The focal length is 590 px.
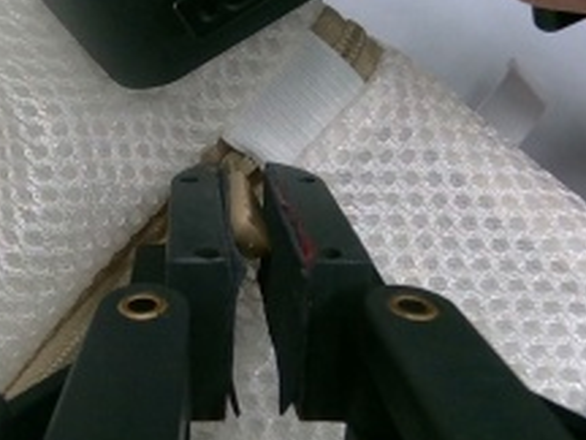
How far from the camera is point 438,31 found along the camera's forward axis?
0.203m

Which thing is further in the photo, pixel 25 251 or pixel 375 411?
pixel 25 251

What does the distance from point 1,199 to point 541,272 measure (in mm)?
105

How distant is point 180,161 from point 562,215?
0.084 meters

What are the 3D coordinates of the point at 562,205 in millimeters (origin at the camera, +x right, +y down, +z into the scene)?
(58, -4, 141)

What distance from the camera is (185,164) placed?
119 mm

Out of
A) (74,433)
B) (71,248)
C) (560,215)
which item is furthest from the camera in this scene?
(560,215)

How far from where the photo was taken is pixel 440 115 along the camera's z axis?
14.2cm

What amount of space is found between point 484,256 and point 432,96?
1.62 inches

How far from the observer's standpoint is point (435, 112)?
0.466 ft

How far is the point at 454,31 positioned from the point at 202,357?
165 mm

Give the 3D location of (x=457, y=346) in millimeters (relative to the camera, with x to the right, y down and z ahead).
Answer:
(17, 13, 66)

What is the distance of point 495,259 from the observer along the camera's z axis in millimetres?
123

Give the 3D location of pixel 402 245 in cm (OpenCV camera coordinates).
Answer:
(2.1, 0.5, 12.2)

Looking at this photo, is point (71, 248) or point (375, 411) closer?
point (375, 411)

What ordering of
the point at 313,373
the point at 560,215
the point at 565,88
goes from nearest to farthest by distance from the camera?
the point at 313,373 → the point at 560,215 → the point at 565,88

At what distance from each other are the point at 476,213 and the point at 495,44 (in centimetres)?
10.3

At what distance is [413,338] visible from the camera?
2.62 inches

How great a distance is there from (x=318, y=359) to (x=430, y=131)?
7.9 centimetres

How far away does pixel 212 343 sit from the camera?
0.077m

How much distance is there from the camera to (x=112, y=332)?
6.4cm

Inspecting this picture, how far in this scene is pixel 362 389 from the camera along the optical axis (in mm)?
74
